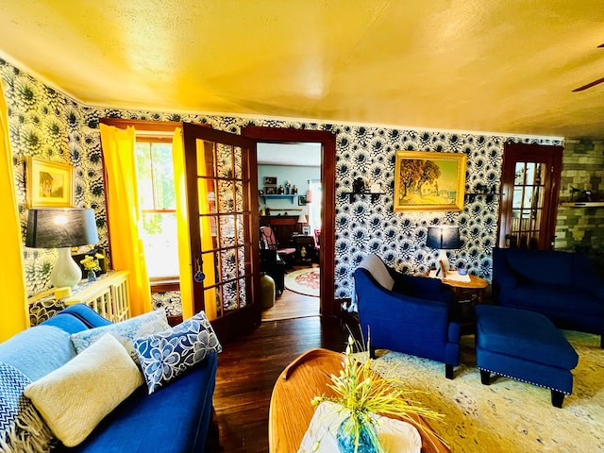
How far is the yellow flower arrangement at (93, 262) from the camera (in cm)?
227.0
